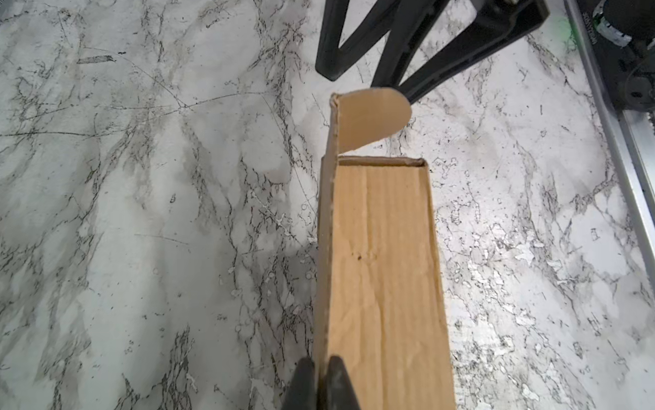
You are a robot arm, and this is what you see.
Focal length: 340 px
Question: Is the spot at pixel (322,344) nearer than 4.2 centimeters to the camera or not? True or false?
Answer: False

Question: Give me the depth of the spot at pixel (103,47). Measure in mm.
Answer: 372 millimeters

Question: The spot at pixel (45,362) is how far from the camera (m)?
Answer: 0.267 meters

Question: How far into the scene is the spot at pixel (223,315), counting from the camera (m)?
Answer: 0.279 meters

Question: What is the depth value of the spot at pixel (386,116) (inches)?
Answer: 5.5 inches

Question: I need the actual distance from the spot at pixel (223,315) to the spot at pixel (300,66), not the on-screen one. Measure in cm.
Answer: 24.6 centimeters

